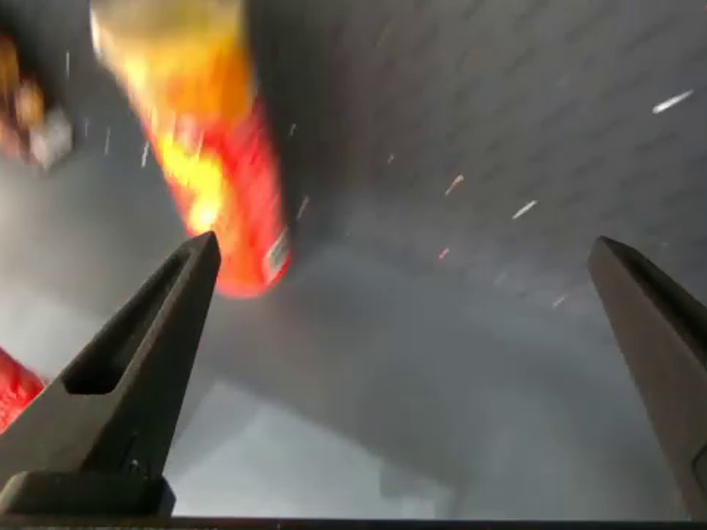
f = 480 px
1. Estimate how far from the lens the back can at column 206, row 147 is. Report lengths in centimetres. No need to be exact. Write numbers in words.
twenty-eight centimetres
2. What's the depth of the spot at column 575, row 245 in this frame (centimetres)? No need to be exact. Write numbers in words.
thirty-one centimetres
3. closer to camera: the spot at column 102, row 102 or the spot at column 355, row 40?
the spot at column 355, row 40
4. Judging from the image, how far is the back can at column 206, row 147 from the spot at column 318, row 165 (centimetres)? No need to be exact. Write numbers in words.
eleven centimetres
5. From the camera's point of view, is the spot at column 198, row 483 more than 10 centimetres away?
yes
